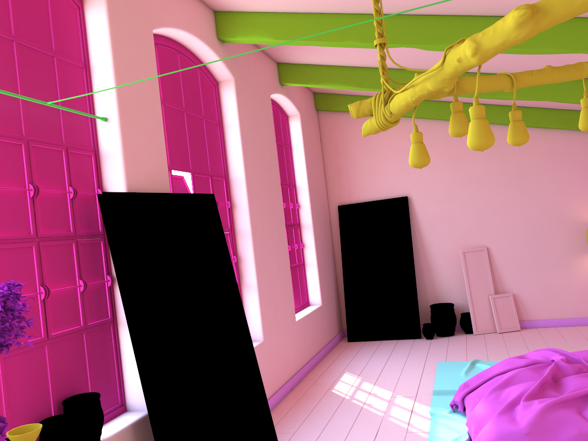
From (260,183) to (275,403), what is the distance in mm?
2422

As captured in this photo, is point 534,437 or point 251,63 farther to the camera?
point 251,63

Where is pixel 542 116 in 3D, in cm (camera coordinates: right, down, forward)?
(362, -161, 743)

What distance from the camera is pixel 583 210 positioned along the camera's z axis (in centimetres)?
740

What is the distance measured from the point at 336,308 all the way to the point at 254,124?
12.2ft

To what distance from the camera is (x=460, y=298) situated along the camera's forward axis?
7.96 metres

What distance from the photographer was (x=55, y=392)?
298 cm

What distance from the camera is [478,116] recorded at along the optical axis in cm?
193

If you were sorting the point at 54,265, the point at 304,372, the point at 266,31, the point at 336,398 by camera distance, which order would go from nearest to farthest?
the point at 54,265 < the point at 266,31 < the point at 336,398 < the point at 304,372

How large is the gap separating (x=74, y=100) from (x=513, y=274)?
21.8 ft

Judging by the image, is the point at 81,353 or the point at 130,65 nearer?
the point at 81,353

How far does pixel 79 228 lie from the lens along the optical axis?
3.31m

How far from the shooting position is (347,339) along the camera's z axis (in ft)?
27.4

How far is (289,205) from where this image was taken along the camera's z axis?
23.8 ft

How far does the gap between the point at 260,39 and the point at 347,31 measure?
2.89 ft

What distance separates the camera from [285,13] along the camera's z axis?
16.1ft

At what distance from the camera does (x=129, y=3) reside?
3.76 metres

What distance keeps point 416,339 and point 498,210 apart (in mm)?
2339

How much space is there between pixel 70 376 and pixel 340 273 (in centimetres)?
587

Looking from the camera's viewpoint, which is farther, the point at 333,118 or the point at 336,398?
the point at 333,118

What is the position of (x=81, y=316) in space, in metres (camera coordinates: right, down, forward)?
(-1.34, 0.57, 3.23)

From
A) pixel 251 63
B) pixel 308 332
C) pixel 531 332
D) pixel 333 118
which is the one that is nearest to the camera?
pixel 251 63

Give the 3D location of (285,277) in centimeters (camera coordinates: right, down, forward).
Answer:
(-10, 62, 625)
